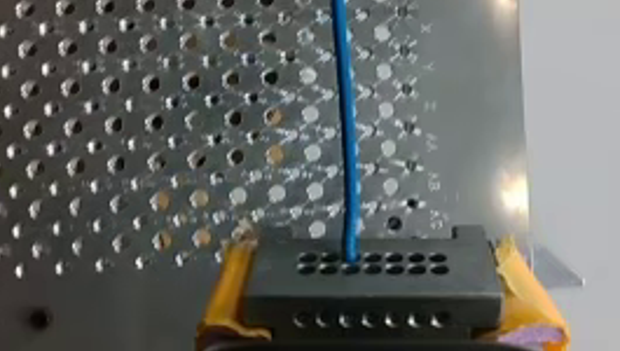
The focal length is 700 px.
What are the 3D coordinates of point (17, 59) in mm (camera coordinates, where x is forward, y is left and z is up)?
(367, 147, 58)

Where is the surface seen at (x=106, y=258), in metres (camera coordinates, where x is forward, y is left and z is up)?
(0.369, 0.103, -0.042)

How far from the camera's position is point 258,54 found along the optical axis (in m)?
0.365

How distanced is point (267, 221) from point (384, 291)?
261 millimetres

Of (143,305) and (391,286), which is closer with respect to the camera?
(391,286)

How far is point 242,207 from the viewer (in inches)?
14.43

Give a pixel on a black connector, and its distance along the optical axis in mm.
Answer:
(375, 296), 107 mm

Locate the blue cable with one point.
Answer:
(342, 80)

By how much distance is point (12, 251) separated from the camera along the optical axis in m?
0.369

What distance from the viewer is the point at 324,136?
36.5cm

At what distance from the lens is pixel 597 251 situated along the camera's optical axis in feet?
1.261

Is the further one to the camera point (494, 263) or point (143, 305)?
point (143, 305)

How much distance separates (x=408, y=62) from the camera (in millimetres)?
364

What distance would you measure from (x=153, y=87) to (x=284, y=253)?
0.877 ft

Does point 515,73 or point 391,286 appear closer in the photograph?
point 391,286

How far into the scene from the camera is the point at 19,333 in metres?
0.370

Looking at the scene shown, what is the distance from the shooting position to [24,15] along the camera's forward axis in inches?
14.56

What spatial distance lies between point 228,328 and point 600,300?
330 mm

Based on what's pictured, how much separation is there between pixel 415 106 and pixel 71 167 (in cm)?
17.9
